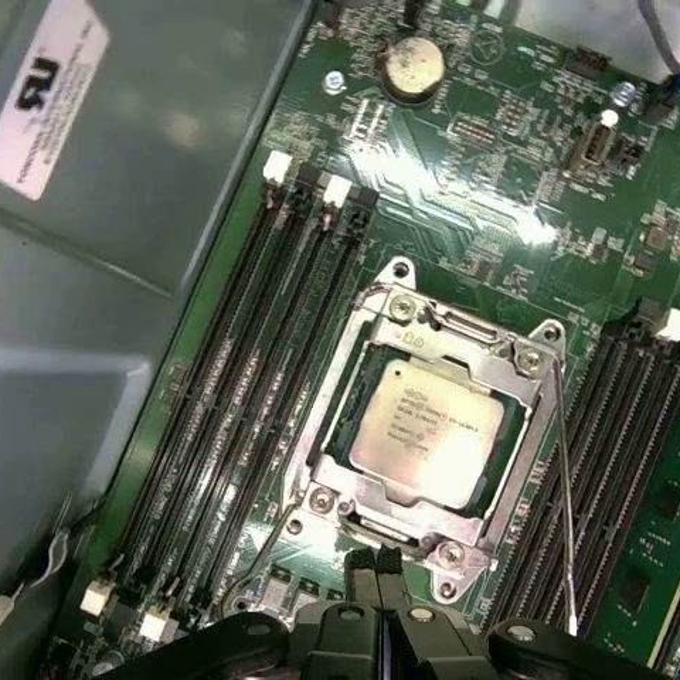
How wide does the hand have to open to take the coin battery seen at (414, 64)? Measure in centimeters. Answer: 2.1
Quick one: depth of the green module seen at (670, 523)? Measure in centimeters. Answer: 16.8
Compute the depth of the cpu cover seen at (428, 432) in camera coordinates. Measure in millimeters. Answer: 182
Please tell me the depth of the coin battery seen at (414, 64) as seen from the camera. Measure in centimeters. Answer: 18.8
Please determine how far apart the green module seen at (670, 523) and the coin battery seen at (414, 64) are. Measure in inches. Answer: 6.6
